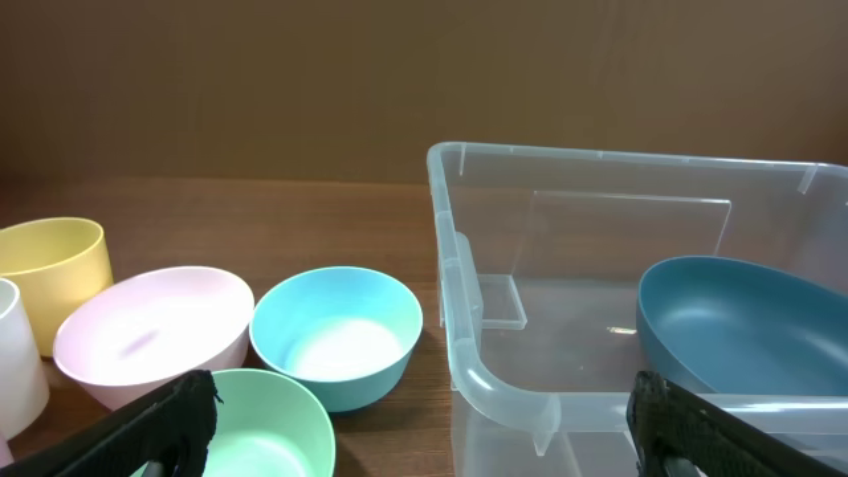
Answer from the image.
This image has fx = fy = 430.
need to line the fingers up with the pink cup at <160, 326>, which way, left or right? left
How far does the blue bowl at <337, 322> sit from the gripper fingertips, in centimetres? about 27.5 centimetres
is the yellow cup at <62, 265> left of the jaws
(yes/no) yes
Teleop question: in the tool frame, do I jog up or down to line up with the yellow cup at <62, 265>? down
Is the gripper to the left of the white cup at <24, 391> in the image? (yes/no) no
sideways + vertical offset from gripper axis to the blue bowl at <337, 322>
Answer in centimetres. left 7.3 centimetres / down 14.7 centimetres
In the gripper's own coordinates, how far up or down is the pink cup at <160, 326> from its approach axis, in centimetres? down 13.6 centimetres
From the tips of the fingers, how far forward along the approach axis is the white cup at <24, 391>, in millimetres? about 118 millimetres
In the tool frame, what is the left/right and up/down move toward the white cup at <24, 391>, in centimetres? left 23.9 centimetres / down 12.2 centimetres
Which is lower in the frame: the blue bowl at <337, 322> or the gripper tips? the gripper tips
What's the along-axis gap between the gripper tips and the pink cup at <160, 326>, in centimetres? about 19.9 centimetres
